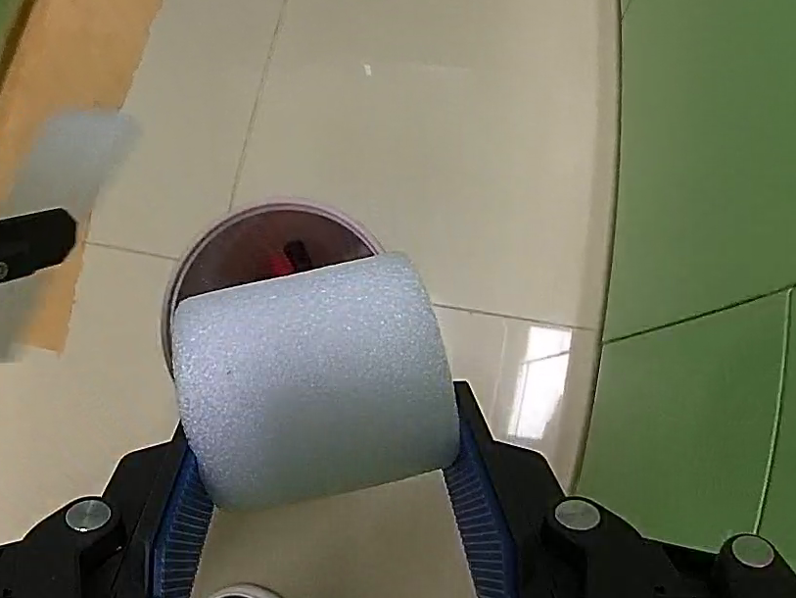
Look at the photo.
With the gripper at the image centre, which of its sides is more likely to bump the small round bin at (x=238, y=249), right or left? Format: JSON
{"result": "left"}
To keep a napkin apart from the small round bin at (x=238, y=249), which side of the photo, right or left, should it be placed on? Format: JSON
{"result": "right"}
